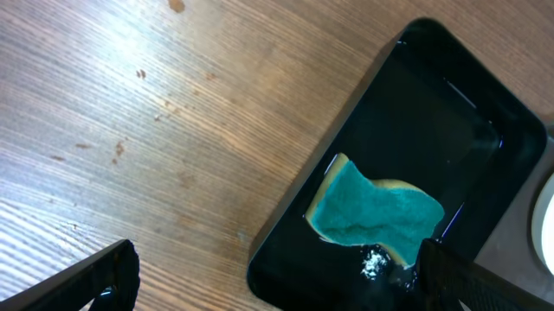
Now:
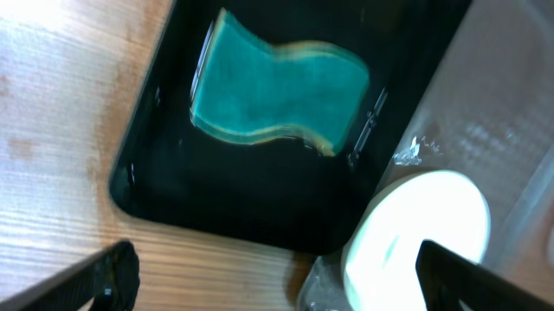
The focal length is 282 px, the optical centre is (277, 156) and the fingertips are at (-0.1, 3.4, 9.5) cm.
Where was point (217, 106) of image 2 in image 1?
[329, 221]
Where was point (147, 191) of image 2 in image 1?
[259, 274]
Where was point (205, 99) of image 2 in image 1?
[322, 214]
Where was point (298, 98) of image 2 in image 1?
[387, 222]
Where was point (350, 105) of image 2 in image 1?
[424, 235]
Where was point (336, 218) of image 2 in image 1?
out of view
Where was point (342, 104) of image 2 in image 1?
[419, 233]
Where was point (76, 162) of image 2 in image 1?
[214, 241]
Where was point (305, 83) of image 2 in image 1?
[395, 212]
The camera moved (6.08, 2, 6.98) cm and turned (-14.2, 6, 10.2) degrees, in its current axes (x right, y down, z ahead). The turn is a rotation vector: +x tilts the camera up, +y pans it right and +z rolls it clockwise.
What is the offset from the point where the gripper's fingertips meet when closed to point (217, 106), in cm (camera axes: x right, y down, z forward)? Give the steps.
Same point in image 1: (329, 221)
Lens distortion: small
Corrected for the turn = (329, 221) rotated by (14.2, -6, -10.2) degrees = (302, 143)
Shift in x = 302 − 217 = 85 px
Pixels from centre = 302 − 277 = 25 px
Depth = (focal length × move right − pixels from centre × move ahead) / shift = (282 × 6.08 − 25 × 6.98) / 85 = (1714.56 − 174.5) / 85 = 1540.06 / 85 = 18.1 cm
Right of the camera = (x − centre x) × depth / focal length = (217 − 277) × 18.1 / 282 = -3.9 cm
Down from the camera = (y − centre y) × depth / focal length = (106 − 156) × 18.1 / 282 = -3.2 cm
From the fingertips = (right, down, depth) − fingertips = (-3.9, -3.2, 18.1) − (-0.1, 3.4, 9.5) = (-3.8, -6.6, 8.6) cm
Between the fingers? no
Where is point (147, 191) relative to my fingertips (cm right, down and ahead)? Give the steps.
Same point in image 1: (259, 274)
Lens distortion: small
Corrected for the turn = (259, 274) rotated by (14.2, -6, -10.2) degrees = (245, 203)
Shift in x = 245 − 147 = 98 px
Pixels from centre = 245 − 277 = -32 px
Depth = (focal length × move right − pixels from centre × move ahead) / shift = (282 × 6.08 − (-32) × 6.98) / 98 = (1714.56 − (-223.36)) / 98 = 1937.92 / 98 = 19.8 cm
Right of the camera = (x − centre x) × depth / focal length = (147 − 277) × 19.8 / 282 = -9.1 cm
Down from the camera = (y − centre y) × depth / focal length = (191 − 156) × 19.8 / 282 = 2.5 cm
From the fingertips = (right, down, depth) − fingertips = (-9.1, 2.5, 19.8) − (-0.1, 3.4, 9.5) = (-9.0, -0.9, 10.3) cm
Between the fingers? no
